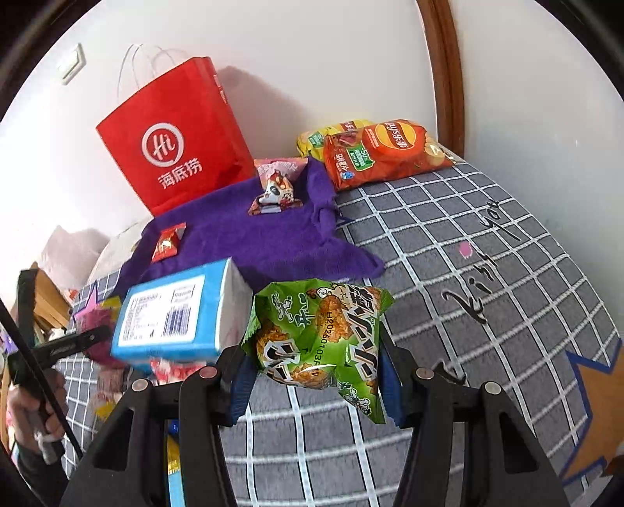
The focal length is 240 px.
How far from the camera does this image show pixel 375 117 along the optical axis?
1.496 feet

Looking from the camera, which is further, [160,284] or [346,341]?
[160,284]

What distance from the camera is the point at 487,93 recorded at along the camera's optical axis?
0.29 meters

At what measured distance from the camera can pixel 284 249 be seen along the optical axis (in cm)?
28.0

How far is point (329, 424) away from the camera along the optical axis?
14.7 centimetres

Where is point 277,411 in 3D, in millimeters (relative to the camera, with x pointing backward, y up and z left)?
(-162, -115, 31)

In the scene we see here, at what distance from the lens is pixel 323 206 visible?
261 mm

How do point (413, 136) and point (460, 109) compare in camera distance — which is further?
point (460, 109)

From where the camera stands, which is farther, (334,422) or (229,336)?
(229,336)

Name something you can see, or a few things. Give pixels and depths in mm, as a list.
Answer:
- red paper bag (175,144): 314 mm
- orange chips bag (387,153): 310 mm
- yellow bag (312,140): 378 mm
- blue box (175,312): 178 mm
- crumpled green snack bag (320,335): 94 mm
- purple cloth (253,234): 315 mm

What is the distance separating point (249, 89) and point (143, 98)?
214 millimetres

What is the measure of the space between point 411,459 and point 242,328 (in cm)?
18.1

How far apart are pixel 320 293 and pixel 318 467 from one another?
132 millimetres

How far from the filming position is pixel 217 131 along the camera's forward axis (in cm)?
32.1

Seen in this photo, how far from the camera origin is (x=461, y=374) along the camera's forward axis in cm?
14.3

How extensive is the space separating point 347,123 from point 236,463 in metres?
0.52

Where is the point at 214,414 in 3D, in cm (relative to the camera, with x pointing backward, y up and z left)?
(-6.1, -4.8, 3.3)

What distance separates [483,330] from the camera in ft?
0.52
